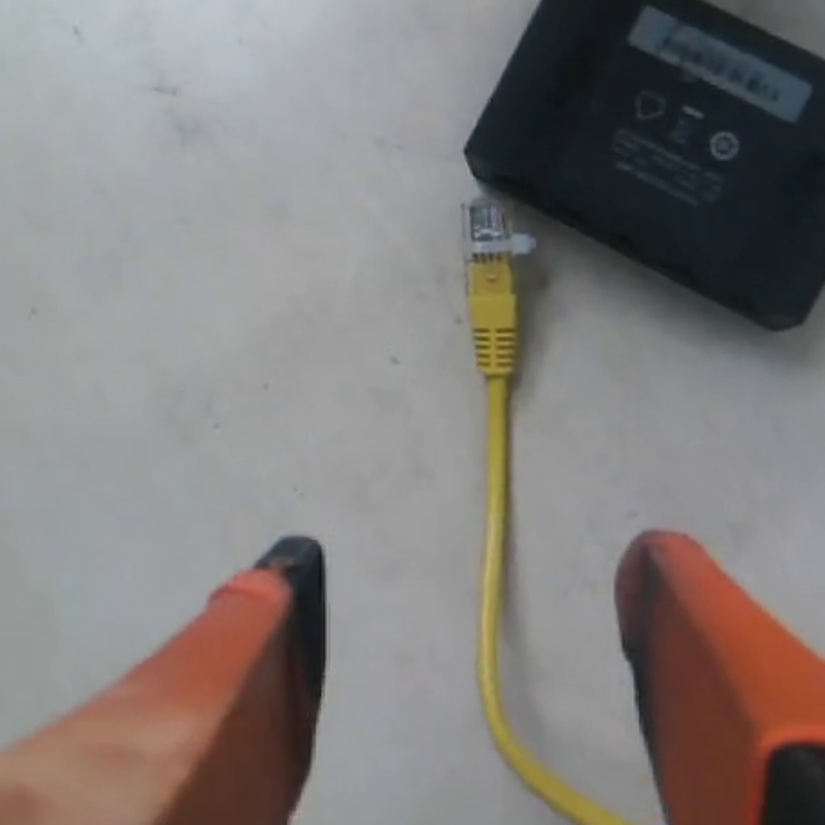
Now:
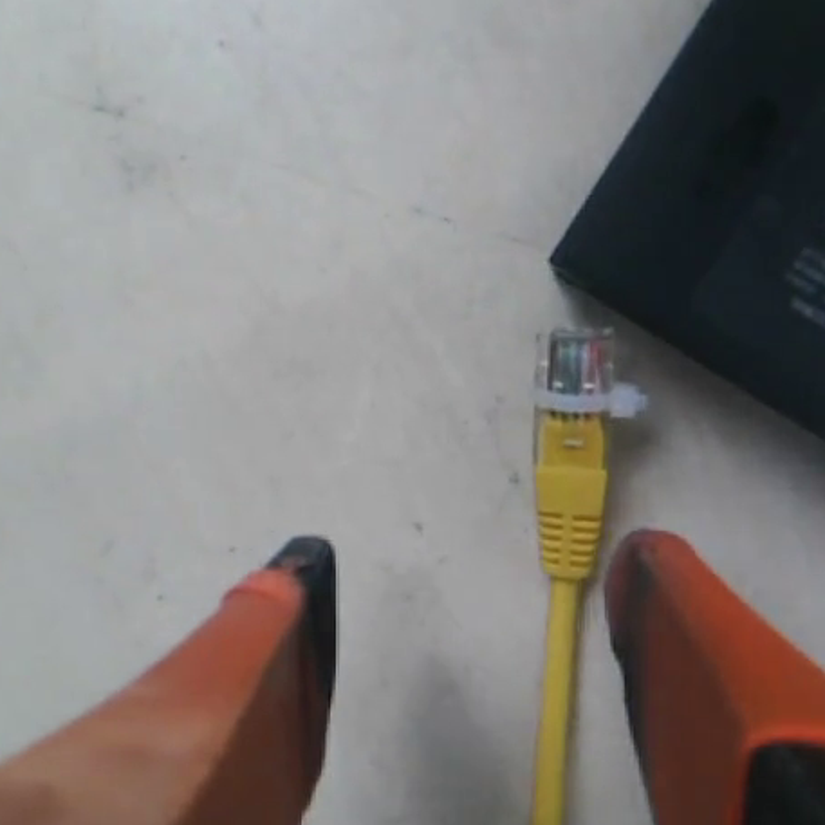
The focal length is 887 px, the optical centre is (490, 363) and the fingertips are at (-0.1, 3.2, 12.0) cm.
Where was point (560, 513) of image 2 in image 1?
[487, 328]
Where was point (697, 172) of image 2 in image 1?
[550, 86]
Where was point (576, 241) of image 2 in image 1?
[480, 136]
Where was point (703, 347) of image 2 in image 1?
[563, 196]
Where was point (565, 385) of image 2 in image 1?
[482, 235]
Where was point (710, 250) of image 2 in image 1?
[562, 134]
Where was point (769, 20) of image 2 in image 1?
out of view
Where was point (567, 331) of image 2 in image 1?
[481, 203]
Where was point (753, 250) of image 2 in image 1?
[589, 132]
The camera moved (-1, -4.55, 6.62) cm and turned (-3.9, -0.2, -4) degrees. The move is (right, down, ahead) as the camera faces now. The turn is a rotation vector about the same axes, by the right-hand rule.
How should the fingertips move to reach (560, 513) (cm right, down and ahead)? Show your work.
In image 1: (487, 328)
Lens distortion: small
Without the rotation = (487, 328) rotated by (3.9, 0.2, 4) degrees = (495, 267)
Parallax in y = 267 - 513 = -246 px
Pixels from centre = 267 - 363 = -96 px
Depth = (focal length · move down - pixels from centre · move ahead) / parallax = (887 · (-4.55) - (-96) · 6.62) / (-246) = (-4035.85 - (-635.52)) / (-246) = -3400.33 / (-246) = 13.8 cm
Right of the camera = (x - centre x) · depth / focal length = (560 - 490) · 13.8 / 887 = 1.1 cm
Down from the camera = (y - centre y) · depth / focal length = (513 - 363) · 13.8 / 887 = 2.3 cm
From the fingertips = (right, down, depth) - fingertips = (1.1, 2.3, 13.8) - (-0.1, 3.2, 12.0) = (1.2, -0.9, 1.8) cm
Between the fingers? no
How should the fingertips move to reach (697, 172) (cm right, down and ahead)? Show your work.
In image 1: (550, 86)
Lens distortion: small
Without the rotation = (550, 86) rotated by (3.9, 0.2, 4) degrees = (576, 23)
Parallax in y = 23 - 172 = -149 px
Pixels from centre = 23 - 363 = -340 px
Depth = (focal length · move down - pixels from centre · move ahead) / parallax = (887 · (-4.55) - (-340) · 6.62) / (-149) = (-4035.85 - (-2250.8)) / (-149) = -1785.05 / (-149) = 12.0 cm
Right of the camera = (x - centre x) · depth / focal length = (697 - 490) · 12.0 / 887 = 2.8 cm
Down from the camera = (y - centre y) · depth / focal length = (172 - 363) · 12.0 / 887 = -2.6 cm
From the fingertips = (right, down, depth) - fingertips = (2.8, -2.6, 12.0) - (-0.1, 3.2, 12.0) = (2.9, -5.8, 0.0) cm
Between the fingers? no
